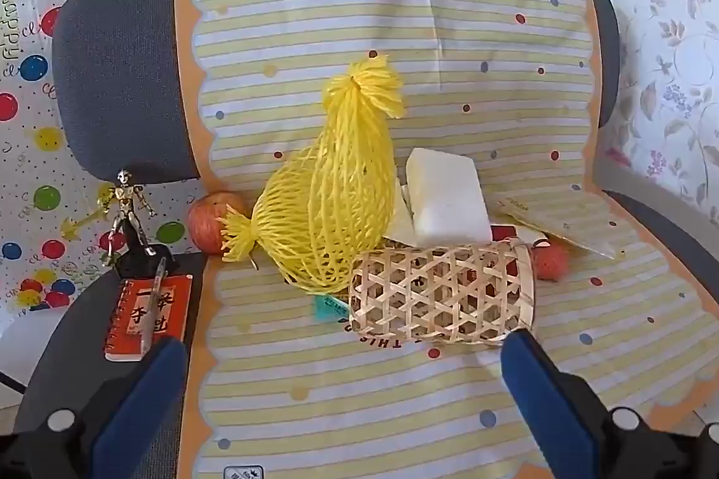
Please work out how wide the woven bamboo basket is.
a) 3.3 centimeters
b) 14.6 centimeters
c) 6.9 centimeters
c
I need to know which is nearer the camera, the woven bamboo basket or the white foam block at <445, 193>.
a) the woven bamboo basket
b) the white foam block
a
